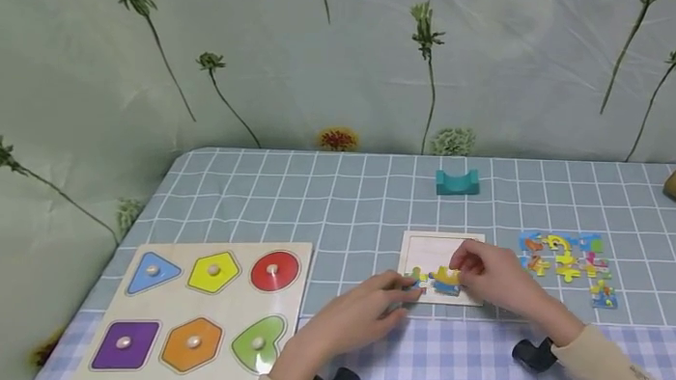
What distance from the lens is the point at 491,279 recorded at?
1.507 feet

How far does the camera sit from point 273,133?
789 millimetres

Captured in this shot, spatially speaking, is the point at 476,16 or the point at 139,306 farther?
the point at 139,306

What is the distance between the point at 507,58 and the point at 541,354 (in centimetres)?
40.7

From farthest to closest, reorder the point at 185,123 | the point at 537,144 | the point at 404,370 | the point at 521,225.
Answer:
the point at 185,123
the point at 537,144
the point at 521,225
the point at 404,370

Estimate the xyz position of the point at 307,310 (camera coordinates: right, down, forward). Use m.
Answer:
(-0.033, 0.160, 0.569)

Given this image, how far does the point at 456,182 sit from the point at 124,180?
1.550 feet

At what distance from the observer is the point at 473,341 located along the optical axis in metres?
0.500

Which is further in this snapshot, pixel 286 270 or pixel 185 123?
pixel 185 123

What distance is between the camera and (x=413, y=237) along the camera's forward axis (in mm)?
609

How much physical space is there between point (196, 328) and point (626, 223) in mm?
561

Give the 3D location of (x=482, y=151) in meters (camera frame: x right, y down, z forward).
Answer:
(0.229, -0.069, 0.696)

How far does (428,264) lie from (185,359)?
0.292m

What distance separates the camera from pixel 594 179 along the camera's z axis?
2.019ft

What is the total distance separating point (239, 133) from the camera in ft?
2.630

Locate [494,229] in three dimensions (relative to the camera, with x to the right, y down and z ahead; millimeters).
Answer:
(211, 61, 588)

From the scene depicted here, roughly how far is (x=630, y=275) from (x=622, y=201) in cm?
13.5

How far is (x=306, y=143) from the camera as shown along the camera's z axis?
79.4cm

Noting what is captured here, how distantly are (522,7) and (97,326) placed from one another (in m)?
0.649

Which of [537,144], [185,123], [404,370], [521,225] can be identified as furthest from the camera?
[185,123]

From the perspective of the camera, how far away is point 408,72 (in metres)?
0.603

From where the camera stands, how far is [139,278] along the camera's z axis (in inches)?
25.01

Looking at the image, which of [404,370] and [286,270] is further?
[286,270]
